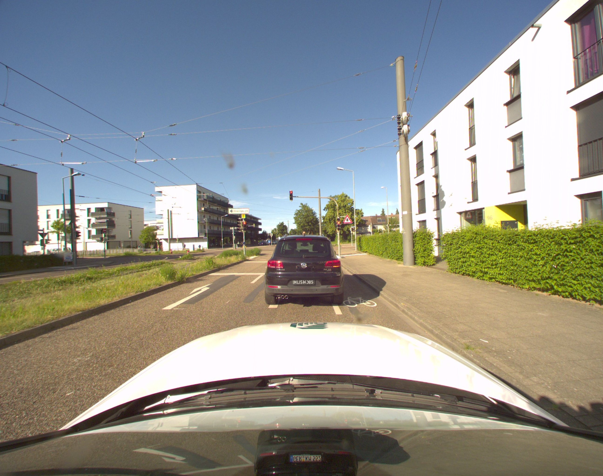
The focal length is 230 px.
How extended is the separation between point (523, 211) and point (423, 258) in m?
5.01

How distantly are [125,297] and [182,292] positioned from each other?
134 cm

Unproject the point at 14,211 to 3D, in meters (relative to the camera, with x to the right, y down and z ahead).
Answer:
(-26.24, -2.24, 20.33)

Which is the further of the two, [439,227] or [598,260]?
[439,227]

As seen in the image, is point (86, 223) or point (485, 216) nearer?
point (485, 216)

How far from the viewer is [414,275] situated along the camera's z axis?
26.4 feet

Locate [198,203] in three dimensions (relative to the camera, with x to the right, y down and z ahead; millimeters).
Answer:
(-27423, -8543, 57899)

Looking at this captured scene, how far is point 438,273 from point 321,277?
560 centimetres

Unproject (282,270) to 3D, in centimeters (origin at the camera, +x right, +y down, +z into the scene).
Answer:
(-49, 71, 482)

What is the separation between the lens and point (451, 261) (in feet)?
27.3

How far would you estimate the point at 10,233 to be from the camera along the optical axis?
65.9 feet

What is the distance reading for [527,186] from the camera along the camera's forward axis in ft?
29.0

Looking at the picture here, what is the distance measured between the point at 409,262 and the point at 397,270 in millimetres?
1597

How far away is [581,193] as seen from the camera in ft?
23.3

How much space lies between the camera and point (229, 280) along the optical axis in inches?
343

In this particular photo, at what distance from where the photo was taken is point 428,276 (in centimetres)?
768

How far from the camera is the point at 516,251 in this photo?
5641mm

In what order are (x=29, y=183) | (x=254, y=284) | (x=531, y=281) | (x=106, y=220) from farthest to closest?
(x=106, y=220), (x=29, y=183), (x=254, y=284), (x=531, y=281)

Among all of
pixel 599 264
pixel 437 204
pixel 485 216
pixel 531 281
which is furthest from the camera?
pixel 437 204

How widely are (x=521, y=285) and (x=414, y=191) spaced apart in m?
13.6

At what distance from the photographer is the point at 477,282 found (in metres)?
6.44

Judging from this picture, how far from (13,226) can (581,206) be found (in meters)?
37.4

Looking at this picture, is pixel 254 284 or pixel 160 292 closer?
pixel 160 292
